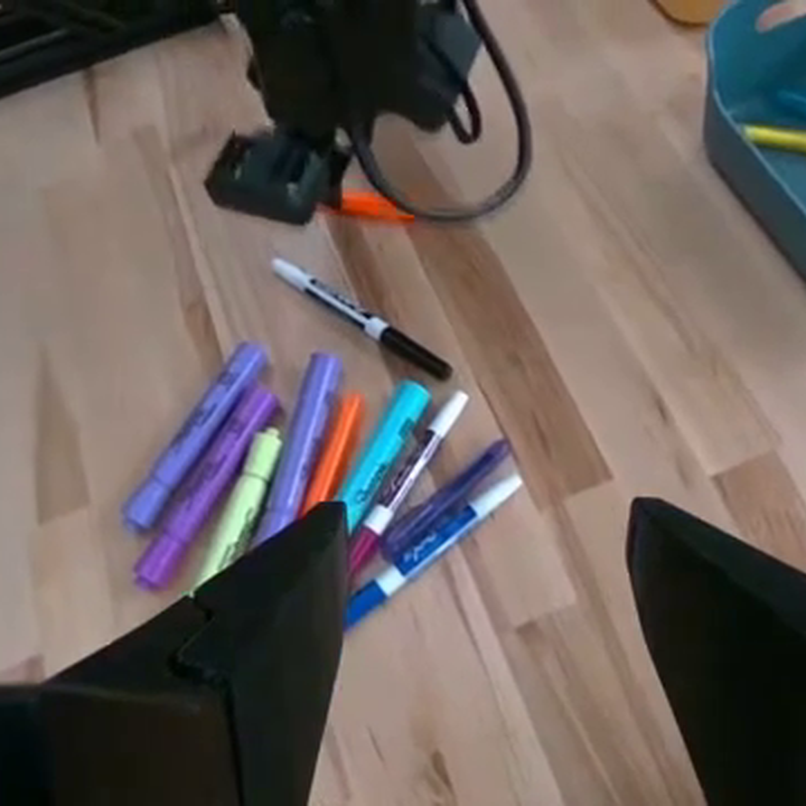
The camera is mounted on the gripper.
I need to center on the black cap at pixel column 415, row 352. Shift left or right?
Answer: Relative to the end effector, the black cap at pixel column 415, row 352 falls on the left.
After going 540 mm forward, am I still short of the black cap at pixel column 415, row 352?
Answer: no
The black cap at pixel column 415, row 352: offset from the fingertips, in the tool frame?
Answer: The fingertips will meet the black cap at pixel column 415, row 352 after a gripper-frame move of 18 mm left, 62 mm down and 302 mm forward.
